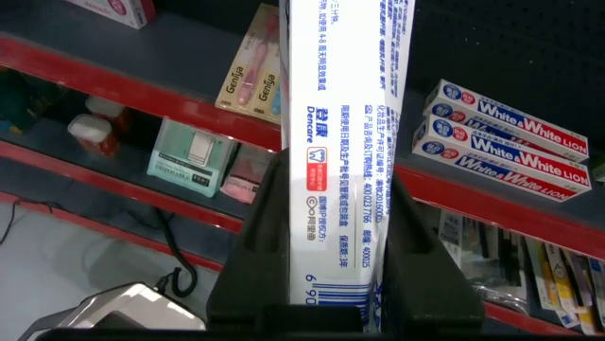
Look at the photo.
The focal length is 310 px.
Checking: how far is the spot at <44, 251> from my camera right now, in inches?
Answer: 44.0 inches
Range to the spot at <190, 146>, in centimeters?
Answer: 75.4 centimeters
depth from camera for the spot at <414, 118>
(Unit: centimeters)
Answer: 43.9 centimeters
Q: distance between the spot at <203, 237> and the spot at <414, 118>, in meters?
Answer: 0.913 meters
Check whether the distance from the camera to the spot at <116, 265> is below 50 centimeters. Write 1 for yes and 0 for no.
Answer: 0
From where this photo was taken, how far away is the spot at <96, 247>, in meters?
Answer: 1.133 meters
